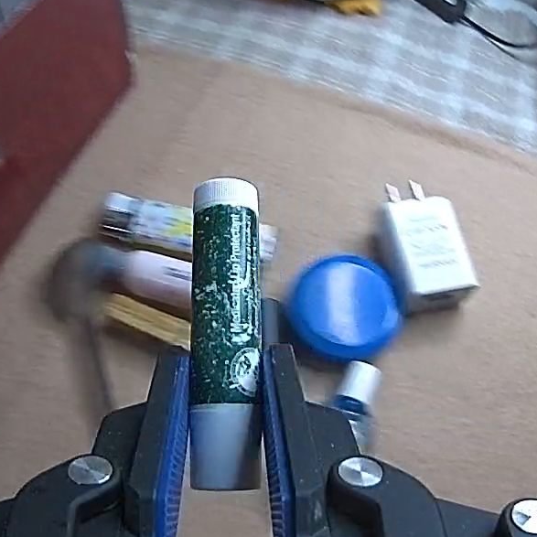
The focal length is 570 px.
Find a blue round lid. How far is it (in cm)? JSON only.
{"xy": [346, 308], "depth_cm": 23.1}
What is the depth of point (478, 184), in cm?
28.2
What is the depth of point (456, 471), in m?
0.203
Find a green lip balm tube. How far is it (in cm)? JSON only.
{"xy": [222, 295], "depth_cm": 12.0}
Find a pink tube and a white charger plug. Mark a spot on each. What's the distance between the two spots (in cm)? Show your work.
Pink tube: at (154, 271), depth ~ 23.9 cm
White charger plug: at (426, 254), depth ~ 23.5 cm
Difference in the image plane ~ 11.8 cm
Depth difference = 23.9 - 23.5 = 0.4 cm
Distance = sqrt(difference in the image plane**2 + depth difference**2) = sqrt(11.8**2 + 0.4**2) = 11.8 cm
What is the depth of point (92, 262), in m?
0.246
